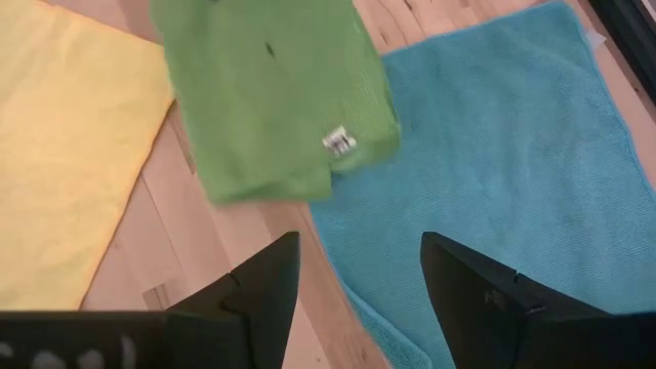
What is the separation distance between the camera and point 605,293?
0.905 ft

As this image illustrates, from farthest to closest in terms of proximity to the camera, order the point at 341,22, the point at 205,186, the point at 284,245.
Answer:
1. the point at 205,186
2. the point at 341,22
3. the point at 284,245

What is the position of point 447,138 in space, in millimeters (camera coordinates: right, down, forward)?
(106, -43, 299)

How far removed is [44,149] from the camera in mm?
320

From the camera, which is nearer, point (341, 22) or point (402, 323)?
point (341, 22)

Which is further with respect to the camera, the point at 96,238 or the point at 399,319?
the point at 96,238

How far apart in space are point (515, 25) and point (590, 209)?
0.179m

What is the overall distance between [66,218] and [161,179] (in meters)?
0.097

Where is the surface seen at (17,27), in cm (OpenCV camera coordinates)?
(-31.5, -16.2, 33.5)

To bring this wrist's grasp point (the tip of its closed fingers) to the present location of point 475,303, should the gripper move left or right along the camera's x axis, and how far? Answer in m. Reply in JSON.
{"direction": "right", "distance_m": 0.022}

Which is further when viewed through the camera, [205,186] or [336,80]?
[205,186]

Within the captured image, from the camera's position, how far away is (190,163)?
0.313 metres

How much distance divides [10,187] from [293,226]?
0.278m

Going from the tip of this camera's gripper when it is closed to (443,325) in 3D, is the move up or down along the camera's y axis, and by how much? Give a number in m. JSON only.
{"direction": "down", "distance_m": 0.018}

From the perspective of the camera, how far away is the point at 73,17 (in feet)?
1.094

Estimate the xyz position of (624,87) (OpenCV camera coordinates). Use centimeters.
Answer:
(26.4, -8.9, 29.5)

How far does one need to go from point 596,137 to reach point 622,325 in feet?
1.066

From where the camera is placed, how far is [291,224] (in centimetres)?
30.1

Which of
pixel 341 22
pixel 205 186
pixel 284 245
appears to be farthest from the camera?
pixel 205 186

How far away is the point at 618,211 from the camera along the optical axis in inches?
11.12

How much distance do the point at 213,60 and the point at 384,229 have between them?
19.7cm

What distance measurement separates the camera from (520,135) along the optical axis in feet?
0.968

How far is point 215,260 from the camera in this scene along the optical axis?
11.90 inches

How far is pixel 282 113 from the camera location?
25.3 cm

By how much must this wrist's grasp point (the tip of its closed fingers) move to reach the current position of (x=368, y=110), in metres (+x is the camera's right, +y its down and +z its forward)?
(0.017, -0.074, 0.130)

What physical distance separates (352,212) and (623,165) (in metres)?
0.239

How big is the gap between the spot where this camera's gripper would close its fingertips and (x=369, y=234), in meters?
0.188
